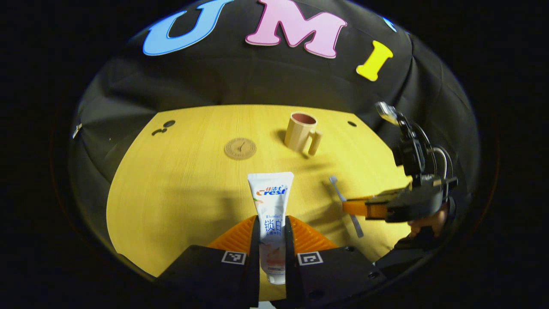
In this picture, how far from the camera is the surface at (357, 123)? Reply in plain English.
=> Close to 25.2 in.
Quick sanity check: the surface at (369, 110) more than 10 in out from the camera? Answer yes or no.
=> yes
Which of the surface at (264, 233) and the surface at (296, 124) is at the front, depth-wise? Reply in plain English.
=> The surface at (264, 233) is nearer.
